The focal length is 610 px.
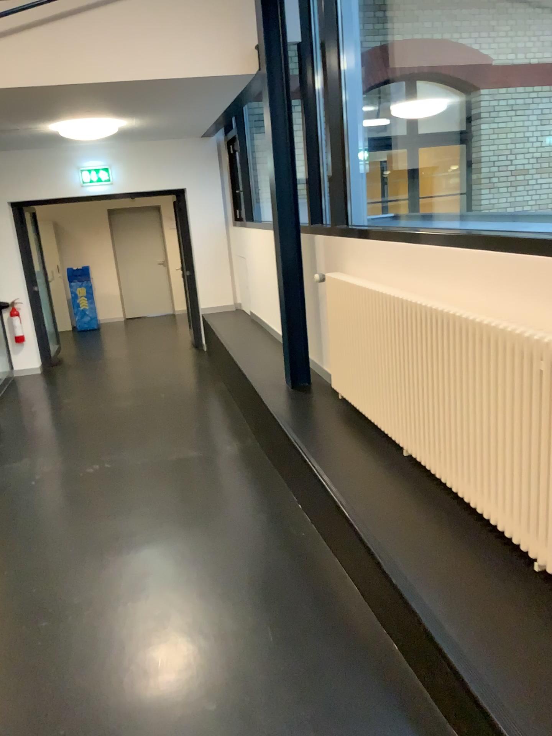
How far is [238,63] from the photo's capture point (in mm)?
4070

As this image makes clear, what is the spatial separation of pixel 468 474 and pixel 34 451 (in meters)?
3.67

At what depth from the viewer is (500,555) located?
219 cm

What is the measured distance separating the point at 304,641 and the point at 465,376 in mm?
1145

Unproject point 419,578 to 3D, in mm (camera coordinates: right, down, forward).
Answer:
(497, 748, 2105)

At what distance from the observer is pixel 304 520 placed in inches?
127

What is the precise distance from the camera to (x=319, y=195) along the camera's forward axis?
399 centimetres

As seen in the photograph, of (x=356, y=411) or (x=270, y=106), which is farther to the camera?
(x=270, y=106)

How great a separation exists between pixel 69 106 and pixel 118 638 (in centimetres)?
373

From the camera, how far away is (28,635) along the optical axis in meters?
2.48

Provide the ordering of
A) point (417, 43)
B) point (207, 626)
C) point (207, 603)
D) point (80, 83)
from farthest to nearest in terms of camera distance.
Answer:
point (417, 43) > point (80, 83) > point (207, 603) > point (207, 626)

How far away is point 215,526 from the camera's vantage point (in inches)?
131

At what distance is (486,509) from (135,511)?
2.14 m

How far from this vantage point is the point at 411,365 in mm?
2711

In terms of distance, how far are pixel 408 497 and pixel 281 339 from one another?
2021 millimetres

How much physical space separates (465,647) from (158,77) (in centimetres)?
368

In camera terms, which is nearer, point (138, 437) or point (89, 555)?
point (89, 555)

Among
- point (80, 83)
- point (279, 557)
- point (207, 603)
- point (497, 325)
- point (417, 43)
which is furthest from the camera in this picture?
point (417, 43)

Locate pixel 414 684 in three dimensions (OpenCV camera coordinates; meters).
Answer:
(0.45, 1.04, 1.97)

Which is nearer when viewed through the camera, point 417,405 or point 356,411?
point 417,405

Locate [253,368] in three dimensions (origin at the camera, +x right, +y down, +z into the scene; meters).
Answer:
(-0.17, 0.06, 4.84)

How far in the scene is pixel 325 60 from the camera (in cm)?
382

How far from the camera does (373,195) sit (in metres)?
4.26
